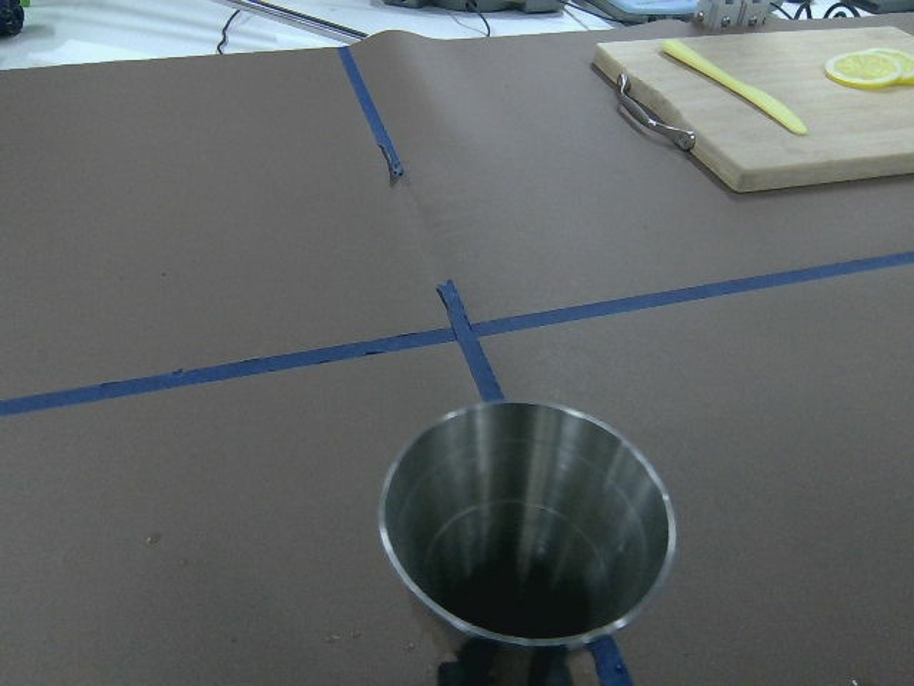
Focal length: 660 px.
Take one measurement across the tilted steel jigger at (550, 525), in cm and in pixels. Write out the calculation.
Actual size: about 7.5 cm
Opposite edges: (380, 521), (674, 529)
Size in the image = sqrt((674 - 380)^2 + (529 - 521)^2) = 294 px
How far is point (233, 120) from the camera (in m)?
0.495
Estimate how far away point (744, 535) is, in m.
0.254
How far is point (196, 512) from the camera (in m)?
0.253
